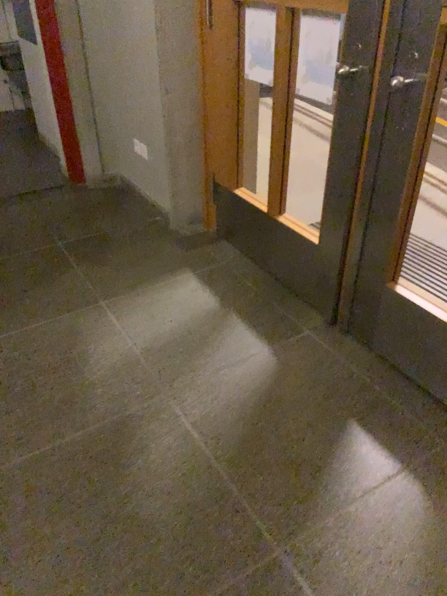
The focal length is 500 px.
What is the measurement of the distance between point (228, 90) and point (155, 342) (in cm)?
121

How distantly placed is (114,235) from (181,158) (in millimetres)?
592

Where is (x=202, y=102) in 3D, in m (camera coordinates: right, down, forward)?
(-0.10, -0.95, 2.51)

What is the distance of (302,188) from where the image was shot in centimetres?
356

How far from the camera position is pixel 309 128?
416 cm

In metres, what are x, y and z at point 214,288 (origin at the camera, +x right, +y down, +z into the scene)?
(-0.04, -0.01, 2.42)

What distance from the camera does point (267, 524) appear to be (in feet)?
4.64

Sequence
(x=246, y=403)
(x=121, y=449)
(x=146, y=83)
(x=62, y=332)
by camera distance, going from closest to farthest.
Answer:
(x=121, y=449) < (x=246, y=403) < (x=62, y=332) < (x=146, y=83)

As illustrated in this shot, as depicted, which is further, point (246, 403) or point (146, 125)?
point (146, 125)

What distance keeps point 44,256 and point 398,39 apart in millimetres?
2015

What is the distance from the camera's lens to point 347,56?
165 centimetres

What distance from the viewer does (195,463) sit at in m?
1.59

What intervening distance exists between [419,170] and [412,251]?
1.29 feet

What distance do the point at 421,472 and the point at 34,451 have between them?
4.06ft

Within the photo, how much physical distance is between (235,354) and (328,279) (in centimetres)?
50

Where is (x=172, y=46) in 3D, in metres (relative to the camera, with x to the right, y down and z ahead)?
(-0.25, -1.20, 2.43)

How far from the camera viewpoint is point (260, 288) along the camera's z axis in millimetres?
2410

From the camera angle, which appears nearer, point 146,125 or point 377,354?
point 377,354

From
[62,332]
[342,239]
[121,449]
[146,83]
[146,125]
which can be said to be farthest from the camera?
[146,125]

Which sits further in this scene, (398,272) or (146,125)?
(146,125)

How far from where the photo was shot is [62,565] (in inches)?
52.2

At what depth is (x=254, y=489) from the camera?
4.96 feet

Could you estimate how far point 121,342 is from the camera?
6.85 feet
